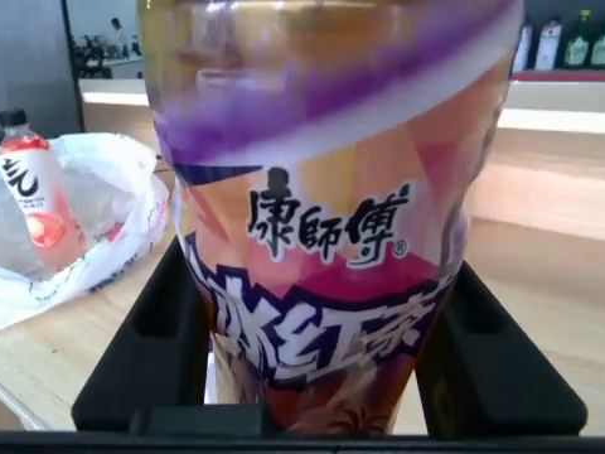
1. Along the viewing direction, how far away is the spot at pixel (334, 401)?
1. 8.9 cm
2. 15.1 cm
1. 8.9 cm
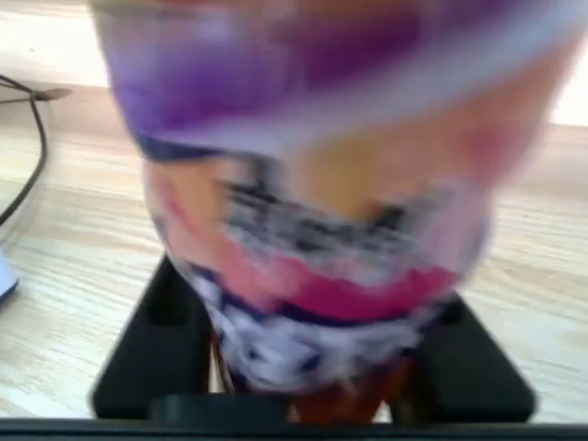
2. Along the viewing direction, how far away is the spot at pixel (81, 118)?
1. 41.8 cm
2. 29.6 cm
1. 41.8 cm
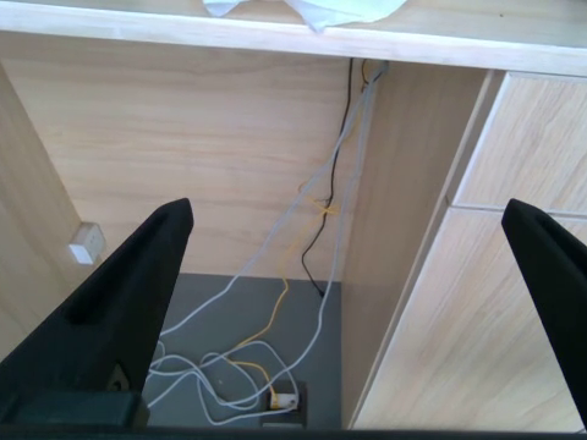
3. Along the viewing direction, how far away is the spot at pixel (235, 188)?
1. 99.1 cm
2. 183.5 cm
1. 99.1 cm
